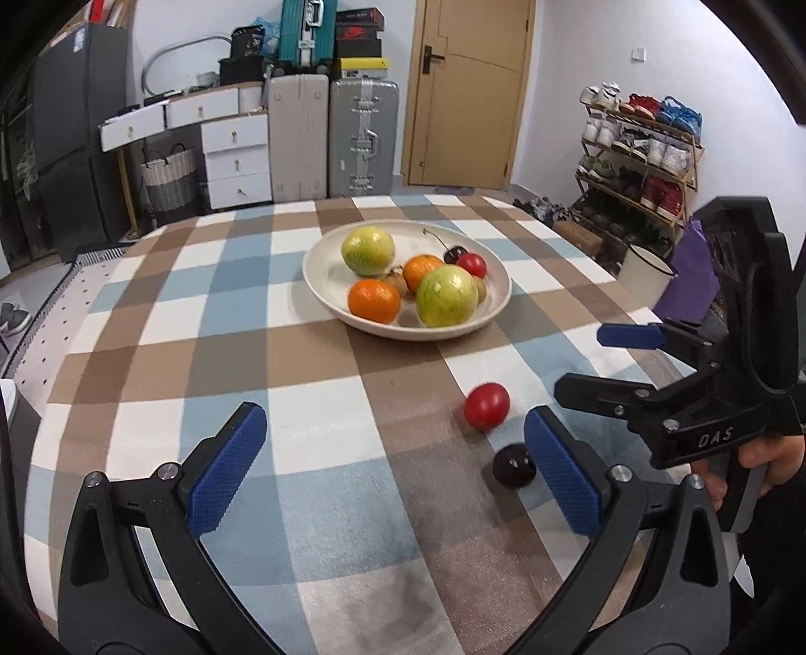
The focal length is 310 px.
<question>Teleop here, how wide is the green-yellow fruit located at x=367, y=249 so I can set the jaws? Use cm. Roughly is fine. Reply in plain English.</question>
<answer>For the green-yellow fruit located at x=367, y=249, the width is 6cm.</answer>
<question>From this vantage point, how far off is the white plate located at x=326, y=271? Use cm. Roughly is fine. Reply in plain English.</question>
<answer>From the lens, the white plate located at x=326, y=271 is about 39cm away.</answer>
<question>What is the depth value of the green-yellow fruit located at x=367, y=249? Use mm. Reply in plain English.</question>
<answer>The z-distance from the camera to the green-yellow fruit located at x=367, y=249 is 351mm.</answer>
